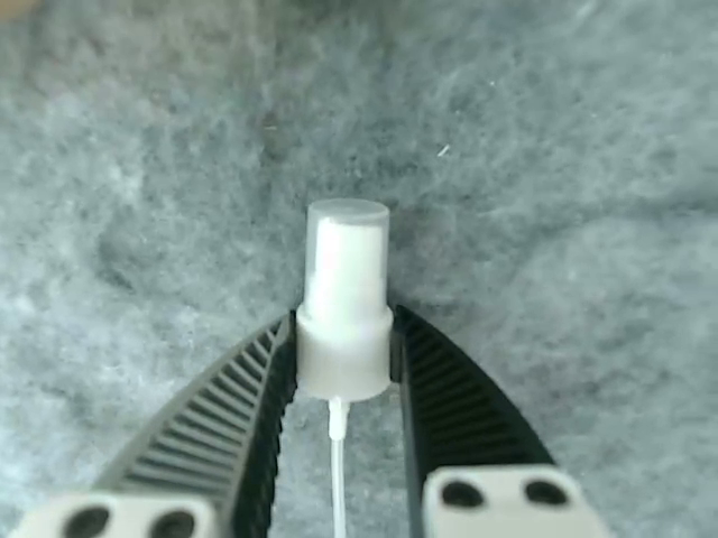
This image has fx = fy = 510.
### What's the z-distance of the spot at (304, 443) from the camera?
5.9 in

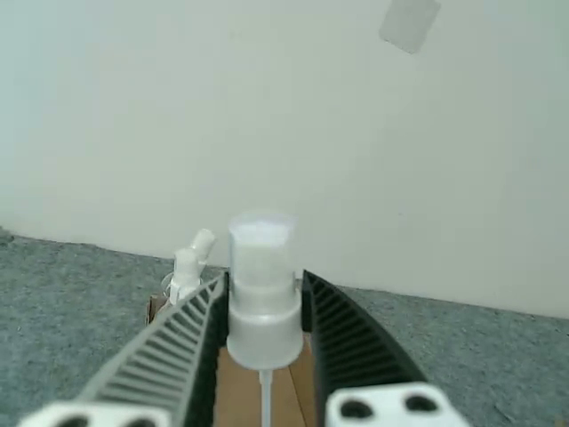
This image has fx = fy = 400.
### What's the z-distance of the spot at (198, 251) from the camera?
12.2 in

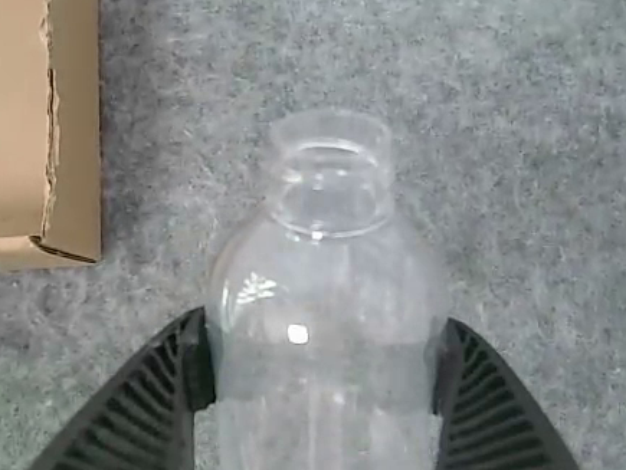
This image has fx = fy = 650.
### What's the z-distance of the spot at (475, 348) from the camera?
4.8 in

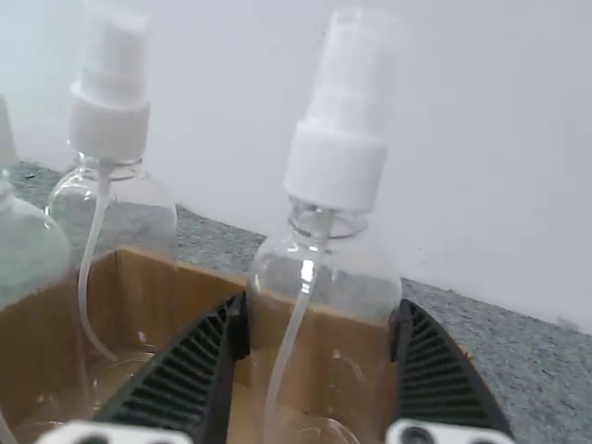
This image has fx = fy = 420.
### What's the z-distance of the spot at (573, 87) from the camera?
9.7 in

